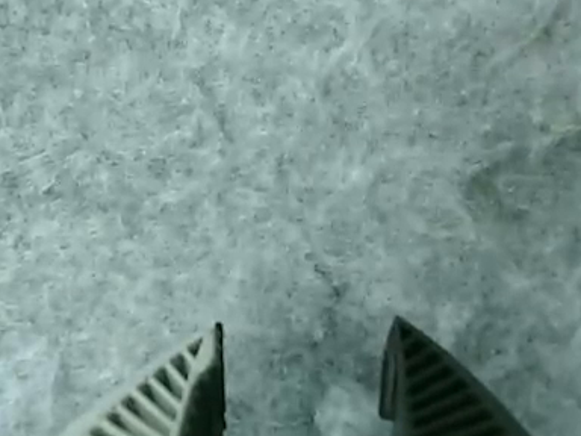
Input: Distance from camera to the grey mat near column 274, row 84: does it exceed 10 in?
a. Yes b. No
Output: b
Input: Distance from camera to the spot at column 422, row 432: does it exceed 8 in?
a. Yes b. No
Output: b
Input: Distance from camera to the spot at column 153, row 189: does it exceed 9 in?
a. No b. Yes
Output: a
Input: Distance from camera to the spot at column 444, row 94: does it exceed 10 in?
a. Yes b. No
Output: b
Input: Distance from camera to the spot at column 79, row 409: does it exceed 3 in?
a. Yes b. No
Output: a
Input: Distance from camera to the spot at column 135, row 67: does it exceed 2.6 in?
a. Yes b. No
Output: a
